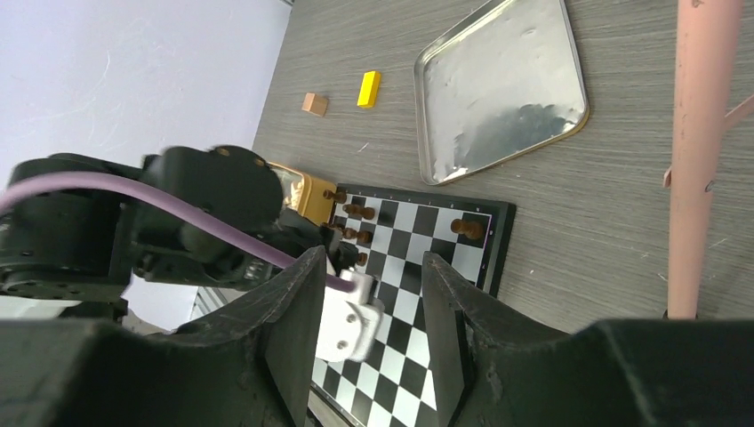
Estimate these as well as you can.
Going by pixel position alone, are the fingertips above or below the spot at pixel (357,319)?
above
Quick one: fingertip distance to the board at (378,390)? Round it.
0.33 metres
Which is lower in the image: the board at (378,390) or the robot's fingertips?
the board at (378,390)
